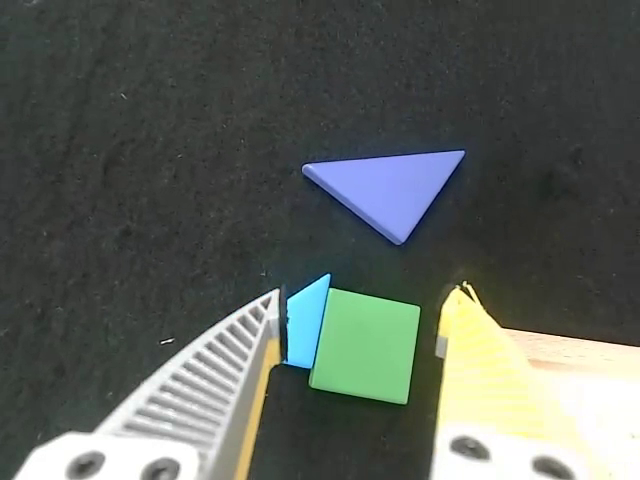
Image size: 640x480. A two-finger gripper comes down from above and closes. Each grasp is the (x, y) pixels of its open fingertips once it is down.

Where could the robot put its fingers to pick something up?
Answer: [[378, 134], [402, 272]]

